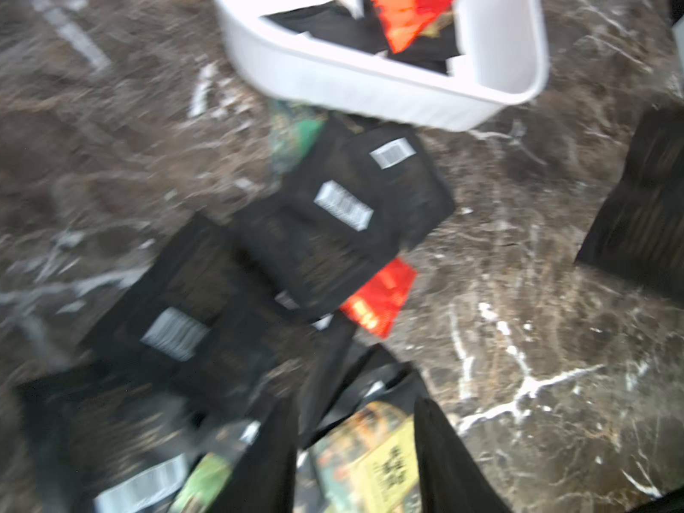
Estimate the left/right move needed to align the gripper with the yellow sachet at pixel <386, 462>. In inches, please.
0.6 inches right
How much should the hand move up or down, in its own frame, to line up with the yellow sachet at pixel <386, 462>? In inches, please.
4.0 inches down
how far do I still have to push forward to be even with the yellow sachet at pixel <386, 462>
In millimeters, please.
40 millimeters
